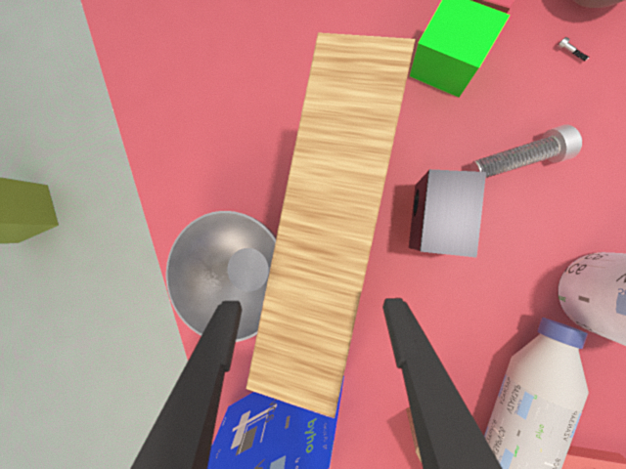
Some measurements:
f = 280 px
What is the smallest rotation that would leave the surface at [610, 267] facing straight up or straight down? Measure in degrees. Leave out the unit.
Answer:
90
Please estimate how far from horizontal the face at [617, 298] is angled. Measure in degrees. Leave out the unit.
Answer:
90
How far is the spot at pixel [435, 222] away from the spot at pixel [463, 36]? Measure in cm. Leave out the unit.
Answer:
16.0
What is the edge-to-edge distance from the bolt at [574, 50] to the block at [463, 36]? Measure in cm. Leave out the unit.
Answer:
6.1
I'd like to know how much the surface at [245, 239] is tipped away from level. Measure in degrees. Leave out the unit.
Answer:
36
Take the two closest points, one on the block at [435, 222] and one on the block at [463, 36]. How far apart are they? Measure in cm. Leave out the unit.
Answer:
9.0
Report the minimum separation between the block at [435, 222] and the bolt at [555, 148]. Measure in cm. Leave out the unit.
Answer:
1.3
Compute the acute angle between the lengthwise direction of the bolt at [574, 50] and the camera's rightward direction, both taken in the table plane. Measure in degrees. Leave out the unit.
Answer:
42
